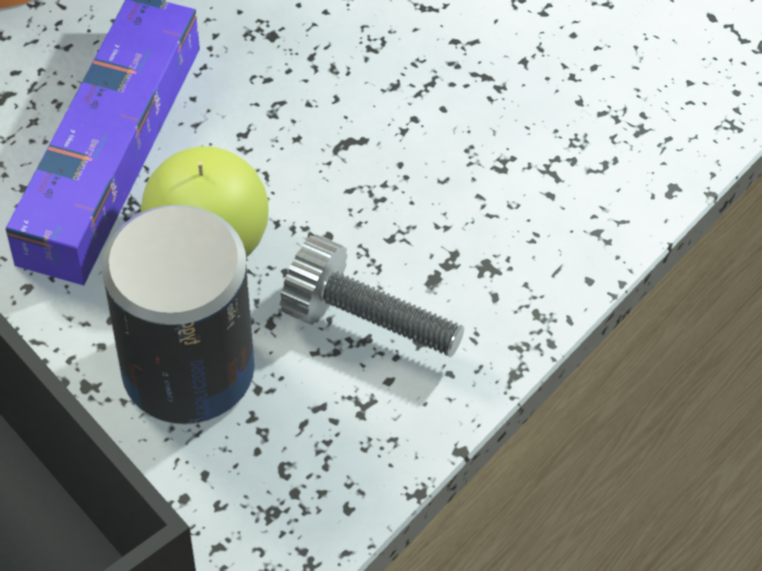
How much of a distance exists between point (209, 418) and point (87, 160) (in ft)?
0.56

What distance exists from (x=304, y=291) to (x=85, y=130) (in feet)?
0.56

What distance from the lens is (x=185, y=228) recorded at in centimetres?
109.7

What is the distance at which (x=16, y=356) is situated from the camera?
1.05 meters

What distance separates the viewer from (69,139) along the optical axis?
1.22m

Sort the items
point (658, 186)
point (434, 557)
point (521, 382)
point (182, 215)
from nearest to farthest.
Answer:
point (182, 215) < point (521, 382) < point (658, 186) < point (434, 557)

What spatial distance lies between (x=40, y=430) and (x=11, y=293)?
13.3cm

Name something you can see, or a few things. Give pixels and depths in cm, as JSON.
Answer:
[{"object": "can", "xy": [180, 313], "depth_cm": 106.8}, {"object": "bolt", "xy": [330, 286], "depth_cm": 117.2}]

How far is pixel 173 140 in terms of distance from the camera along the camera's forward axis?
1267 mm

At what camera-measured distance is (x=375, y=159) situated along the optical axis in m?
1.26

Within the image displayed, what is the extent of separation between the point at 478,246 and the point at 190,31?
22.1 centimetres

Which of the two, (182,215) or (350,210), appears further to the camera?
(350,210)

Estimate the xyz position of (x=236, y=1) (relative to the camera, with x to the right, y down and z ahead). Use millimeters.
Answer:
(-91, -178, 1329)

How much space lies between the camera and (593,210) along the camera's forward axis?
1.24 meters

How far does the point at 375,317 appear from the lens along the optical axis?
116.8cm

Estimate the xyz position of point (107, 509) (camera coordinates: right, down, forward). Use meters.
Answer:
(-0.139, 0.114, 1.076)

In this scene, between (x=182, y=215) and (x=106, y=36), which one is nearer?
(x=182, y=215)

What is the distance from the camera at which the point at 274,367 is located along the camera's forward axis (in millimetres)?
1179
